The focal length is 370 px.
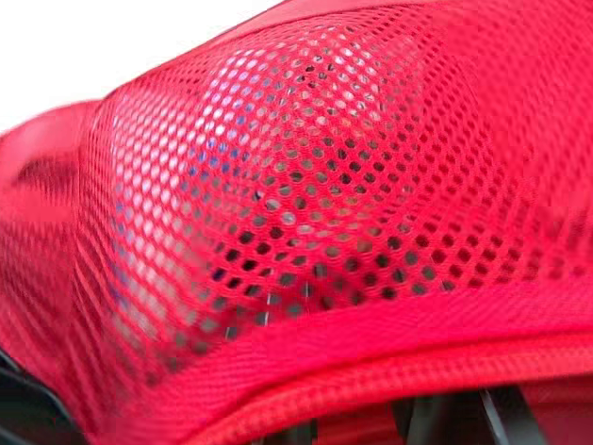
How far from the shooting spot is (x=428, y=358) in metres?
0.07

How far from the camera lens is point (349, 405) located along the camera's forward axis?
6.4 centimetres

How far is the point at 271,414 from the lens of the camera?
0.219 ft

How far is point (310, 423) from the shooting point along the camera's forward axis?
0.07 meters

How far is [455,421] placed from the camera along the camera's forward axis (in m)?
0.06

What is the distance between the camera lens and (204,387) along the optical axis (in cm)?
7.7

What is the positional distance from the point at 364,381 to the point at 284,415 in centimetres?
1.6

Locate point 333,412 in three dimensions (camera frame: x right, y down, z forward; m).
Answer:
(0.006, 0.033, 0.064)

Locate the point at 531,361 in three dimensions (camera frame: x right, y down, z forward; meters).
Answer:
(0.042, 0.025, 0.065)

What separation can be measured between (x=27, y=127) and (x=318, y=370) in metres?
0.10

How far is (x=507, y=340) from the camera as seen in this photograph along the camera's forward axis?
69 millimetres

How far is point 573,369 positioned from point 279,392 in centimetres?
5.3

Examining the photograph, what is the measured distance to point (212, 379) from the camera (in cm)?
7.8

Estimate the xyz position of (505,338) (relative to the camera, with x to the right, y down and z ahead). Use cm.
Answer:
(4.0, 2.2, 7.0)

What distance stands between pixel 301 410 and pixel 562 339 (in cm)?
5.0

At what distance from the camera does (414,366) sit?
0.07 metres
